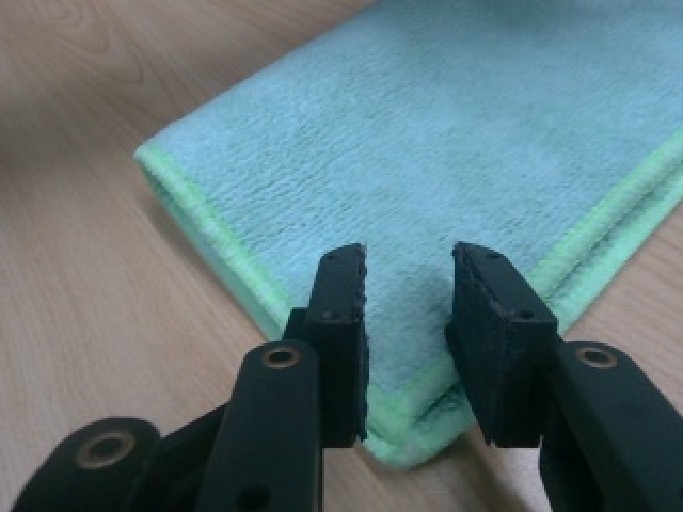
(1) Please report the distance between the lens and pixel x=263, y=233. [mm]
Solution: 121 mm, roughly.
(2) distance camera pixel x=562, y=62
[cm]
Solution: 15.4 cm from the camera.
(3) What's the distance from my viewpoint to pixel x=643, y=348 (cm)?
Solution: That's 10.3 cm.
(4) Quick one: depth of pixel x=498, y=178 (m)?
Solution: Depth: 0.133 m.
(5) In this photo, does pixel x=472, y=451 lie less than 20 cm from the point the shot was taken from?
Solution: Yes.
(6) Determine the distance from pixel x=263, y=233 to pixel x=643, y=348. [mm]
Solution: approx 96 mm
